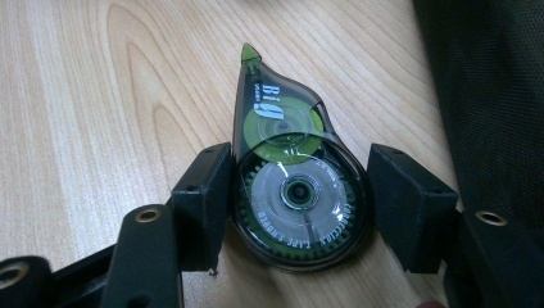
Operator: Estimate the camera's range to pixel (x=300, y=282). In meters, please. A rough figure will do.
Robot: 0.09 m
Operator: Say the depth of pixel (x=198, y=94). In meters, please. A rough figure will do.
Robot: 0.13 m
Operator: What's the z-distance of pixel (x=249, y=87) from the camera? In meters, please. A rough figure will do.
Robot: 0.10 m
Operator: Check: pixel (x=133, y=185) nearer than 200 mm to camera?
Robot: yes
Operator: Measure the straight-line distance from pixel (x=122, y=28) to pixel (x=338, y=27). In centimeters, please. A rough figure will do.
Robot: 12 cm
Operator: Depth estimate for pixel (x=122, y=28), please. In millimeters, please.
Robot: 157 mm
